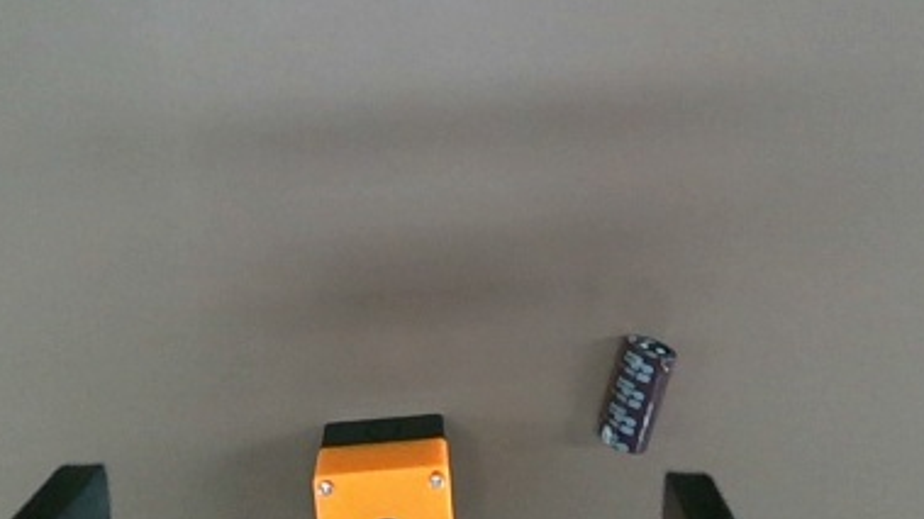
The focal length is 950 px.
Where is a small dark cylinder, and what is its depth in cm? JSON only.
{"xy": [639, 391], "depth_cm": 53.9}
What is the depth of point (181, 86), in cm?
51.7
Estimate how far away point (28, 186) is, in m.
0.522
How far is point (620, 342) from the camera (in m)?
0.558
